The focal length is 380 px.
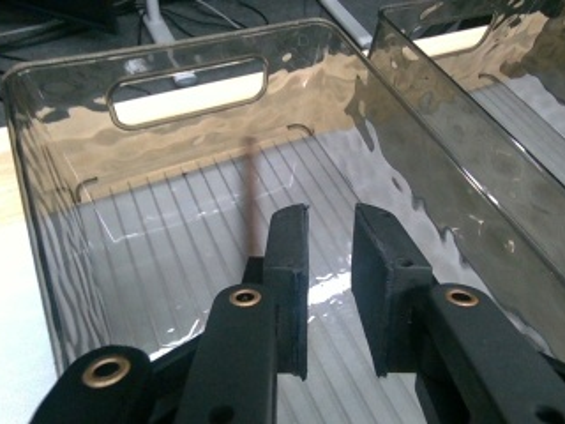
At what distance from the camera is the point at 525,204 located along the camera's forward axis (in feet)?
0.556

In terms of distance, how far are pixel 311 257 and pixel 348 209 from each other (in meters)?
0.040

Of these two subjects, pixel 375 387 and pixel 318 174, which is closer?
pixel 375 387

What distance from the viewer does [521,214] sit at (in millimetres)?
173

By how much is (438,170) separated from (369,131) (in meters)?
0.050

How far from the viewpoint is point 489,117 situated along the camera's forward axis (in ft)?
0.566

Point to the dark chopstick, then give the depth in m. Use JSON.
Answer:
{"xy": [249, 189], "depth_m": 0.226}

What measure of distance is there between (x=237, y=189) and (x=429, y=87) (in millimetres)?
119

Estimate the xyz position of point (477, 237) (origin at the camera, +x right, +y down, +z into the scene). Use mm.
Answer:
(82, 11, 157)

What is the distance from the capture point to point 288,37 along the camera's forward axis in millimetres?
201

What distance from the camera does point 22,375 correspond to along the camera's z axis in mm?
164

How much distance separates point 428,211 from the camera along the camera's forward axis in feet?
0.590

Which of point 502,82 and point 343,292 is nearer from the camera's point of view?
point 343,292

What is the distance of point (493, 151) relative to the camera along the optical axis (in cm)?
17.6

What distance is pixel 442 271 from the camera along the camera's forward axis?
18.4 centimetres

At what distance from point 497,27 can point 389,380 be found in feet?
0.871

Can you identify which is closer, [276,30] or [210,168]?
[276,30]

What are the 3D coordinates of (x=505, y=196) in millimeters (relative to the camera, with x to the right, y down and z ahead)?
(106, -7, 178)
